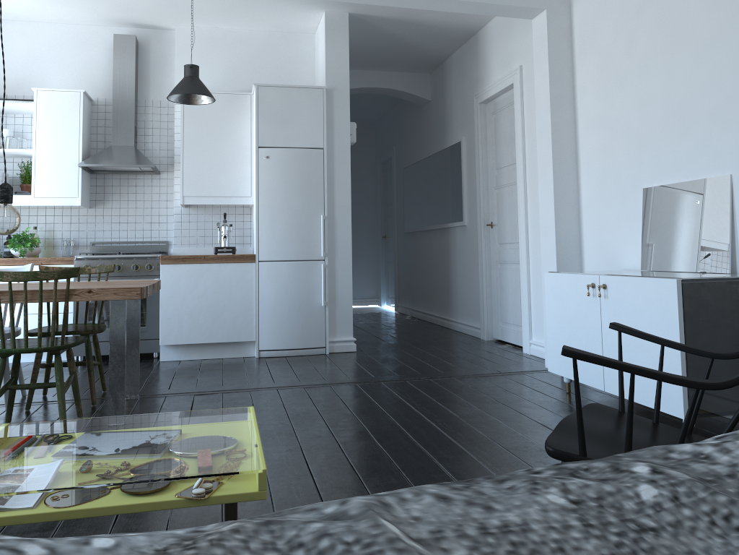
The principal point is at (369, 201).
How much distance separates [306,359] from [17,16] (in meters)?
4.12

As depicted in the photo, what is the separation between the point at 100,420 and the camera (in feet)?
13.6

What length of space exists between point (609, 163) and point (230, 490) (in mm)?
3569

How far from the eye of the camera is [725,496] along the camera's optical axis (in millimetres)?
193

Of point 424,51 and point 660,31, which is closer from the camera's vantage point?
point 660,31

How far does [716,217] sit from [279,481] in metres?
2.52

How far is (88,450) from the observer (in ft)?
19.7

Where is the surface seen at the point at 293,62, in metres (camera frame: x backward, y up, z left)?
(-6.40, 1.40, 0.77)

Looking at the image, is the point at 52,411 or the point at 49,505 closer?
the point at 49,505

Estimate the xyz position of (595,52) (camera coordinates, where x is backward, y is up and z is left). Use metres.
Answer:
(-4.43, 1.04, -1.58)

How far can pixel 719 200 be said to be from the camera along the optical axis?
3.30m

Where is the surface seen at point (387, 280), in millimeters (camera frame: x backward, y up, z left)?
(-10255, -1263, -285)

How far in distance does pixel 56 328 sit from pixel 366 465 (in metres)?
2.32

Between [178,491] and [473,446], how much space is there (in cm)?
176

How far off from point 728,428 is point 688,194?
2.09 metres

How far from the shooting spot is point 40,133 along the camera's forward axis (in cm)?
559

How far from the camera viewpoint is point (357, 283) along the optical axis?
1061 cm

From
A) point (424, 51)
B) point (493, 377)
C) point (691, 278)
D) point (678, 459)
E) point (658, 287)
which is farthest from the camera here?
point (424, 51)

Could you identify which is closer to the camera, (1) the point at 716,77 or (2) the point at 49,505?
(2) the point at 49,505

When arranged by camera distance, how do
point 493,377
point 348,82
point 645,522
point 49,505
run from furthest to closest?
point 348,82
point 493,377
point 49,505
point 645,522

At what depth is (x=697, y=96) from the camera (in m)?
3.48

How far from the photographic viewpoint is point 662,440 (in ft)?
5.59

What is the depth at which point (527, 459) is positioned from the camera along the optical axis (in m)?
2.66
